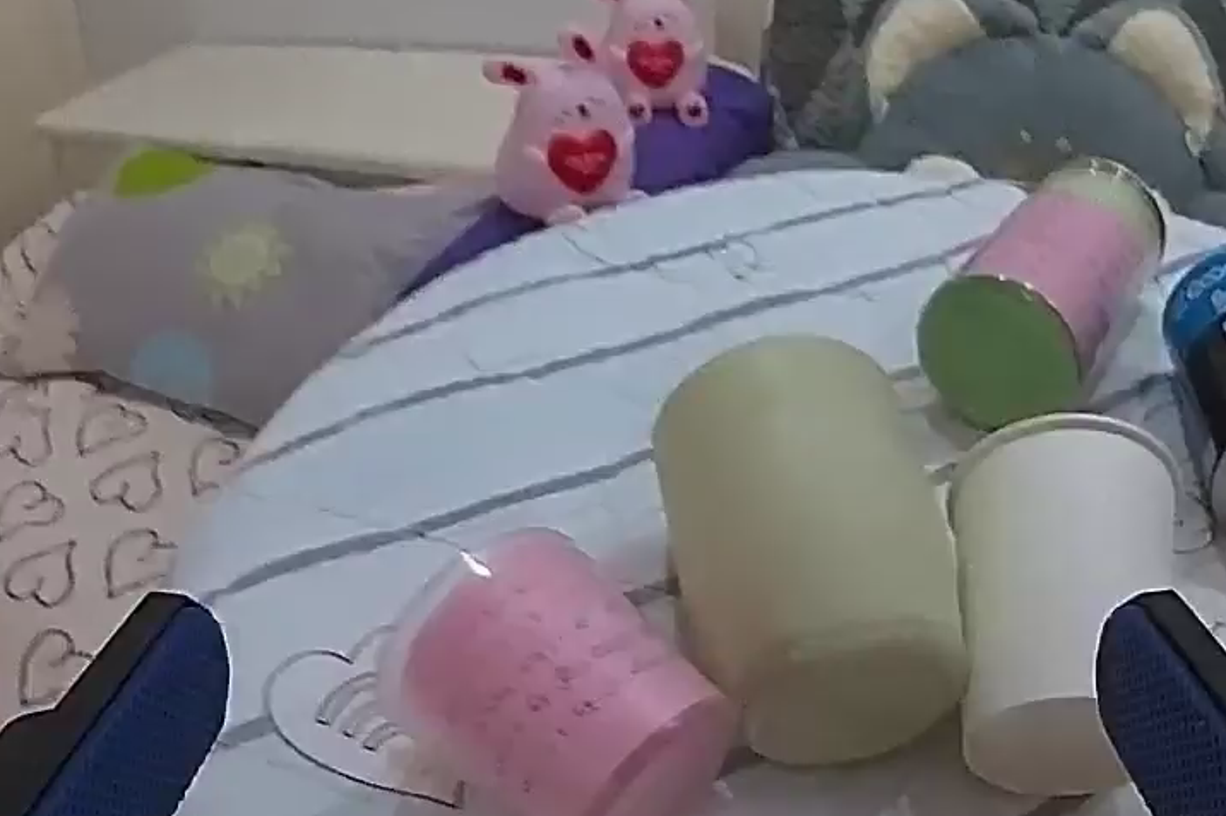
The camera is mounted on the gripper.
Q1. Is the pale green cup at <807, 527> skinnier than 30 mm? True or false?
A1. False

Q2. In image coordinates, is the white paper cup at <1064, 503> located right or left of the pale green cup at <807, 527>?
A2. Right

